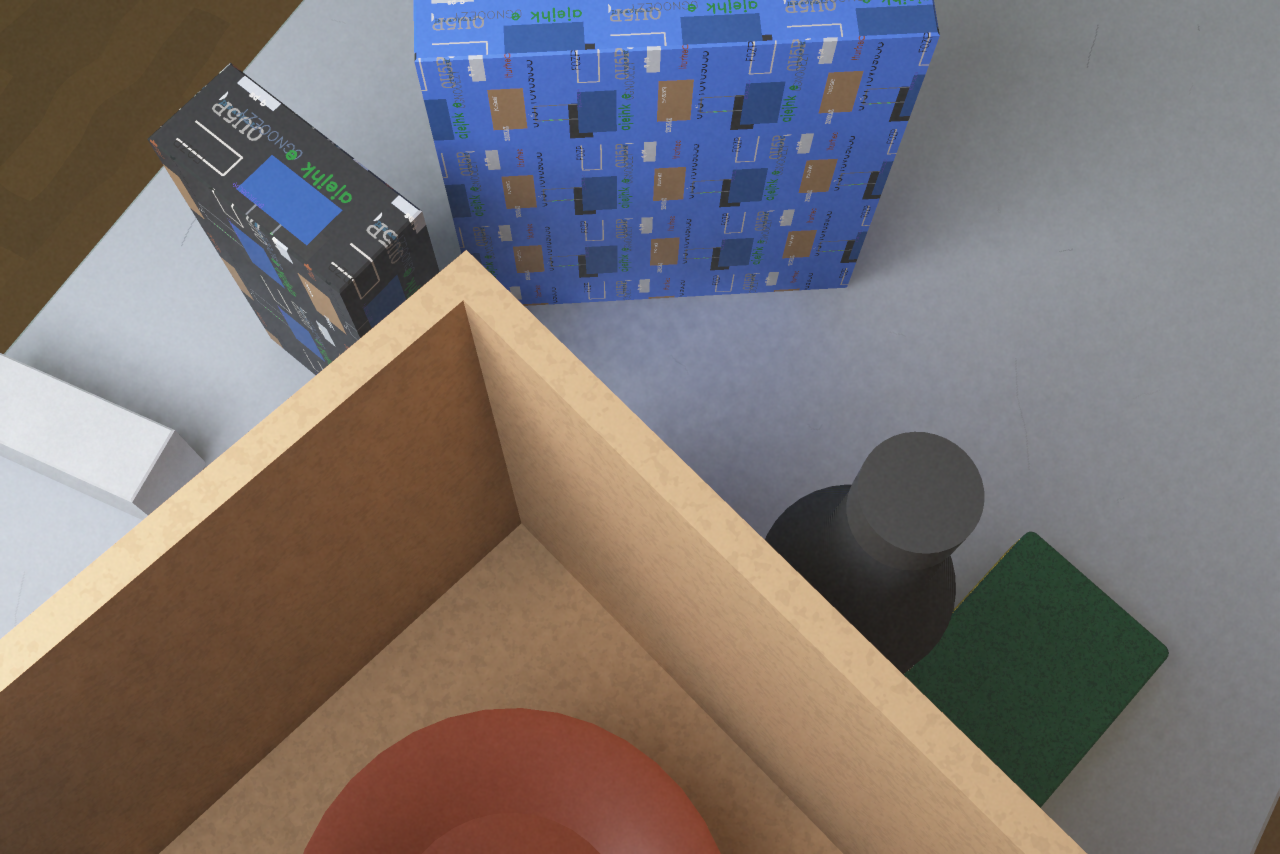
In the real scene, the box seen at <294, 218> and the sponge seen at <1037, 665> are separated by 31 cm, point to point.
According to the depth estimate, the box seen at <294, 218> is 42 cm from the camera.
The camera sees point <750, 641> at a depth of 37 cm.
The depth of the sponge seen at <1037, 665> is 51 cm.
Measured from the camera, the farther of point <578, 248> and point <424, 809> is point <578, 248>.
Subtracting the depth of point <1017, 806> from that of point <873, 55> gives 12 cm.
